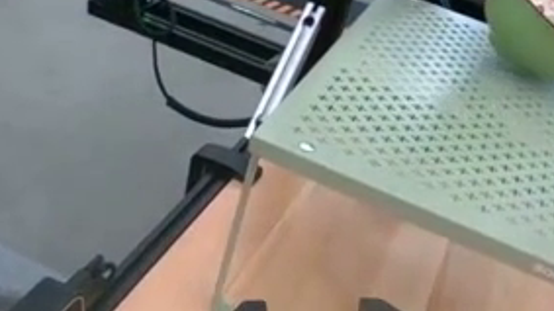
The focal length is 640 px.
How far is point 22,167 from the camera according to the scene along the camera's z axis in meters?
1.848

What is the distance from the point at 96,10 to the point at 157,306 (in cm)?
46.9

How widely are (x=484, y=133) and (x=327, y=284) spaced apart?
167mm

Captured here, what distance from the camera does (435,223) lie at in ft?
1.126

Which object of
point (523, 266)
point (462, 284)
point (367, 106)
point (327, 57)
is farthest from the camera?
point (462, 284)

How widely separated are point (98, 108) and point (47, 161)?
35.4 centimetres

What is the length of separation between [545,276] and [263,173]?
1.000ft

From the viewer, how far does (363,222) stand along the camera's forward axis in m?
0.572

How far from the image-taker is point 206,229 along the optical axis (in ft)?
1.694

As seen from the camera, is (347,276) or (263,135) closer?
(263,135)

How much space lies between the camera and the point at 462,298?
0.521 metres

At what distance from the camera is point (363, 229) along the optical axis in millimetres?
564

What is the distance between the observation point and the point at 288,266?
50.4 centimetres

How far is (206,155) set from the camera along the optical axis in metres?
0.592

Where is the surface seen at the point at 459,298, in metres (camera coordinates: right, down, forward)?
(0.150, 0.118, 0.519)

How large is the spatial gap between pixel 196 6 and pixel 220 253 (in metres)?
0.398

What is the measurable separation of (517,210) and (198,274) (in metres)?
0.233

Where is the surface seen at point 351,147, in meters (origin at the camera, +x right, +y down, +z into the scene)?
(0.043, -0.004, 0.372)

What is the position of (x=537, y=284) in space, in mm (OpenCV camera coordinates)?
(229, 114, 557)

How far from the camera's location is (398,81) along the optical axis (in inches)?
18.01

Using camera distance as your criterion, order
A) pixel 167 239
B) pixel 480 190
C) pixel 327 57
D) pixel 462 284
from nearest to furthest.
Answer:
1. pixel 480 190
2. pixel 327 57
3. pixel 167 239
4. pixel 462 284

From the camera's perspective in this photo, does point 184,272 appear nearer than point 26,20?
Yes

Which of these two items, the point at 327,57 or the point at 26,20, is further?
the point at 26,20
